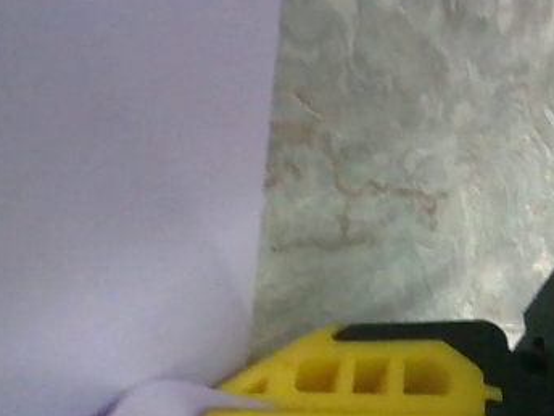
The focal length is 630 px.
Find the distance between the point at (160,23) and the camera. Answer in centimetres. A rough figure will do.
Approx. 12 cm.
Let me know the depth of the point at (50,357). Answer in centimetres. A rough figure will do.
Approx. 11 cm.
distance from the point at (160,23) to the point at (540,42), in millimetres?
Approx. 185 mm.
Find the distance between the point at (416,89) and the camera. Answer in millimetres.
Approx. 193 mm.
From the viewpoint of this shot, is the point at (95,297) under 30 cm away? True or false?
True.
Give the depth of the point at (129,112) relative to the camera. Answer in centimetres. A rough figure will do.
Approx. 12 cm.
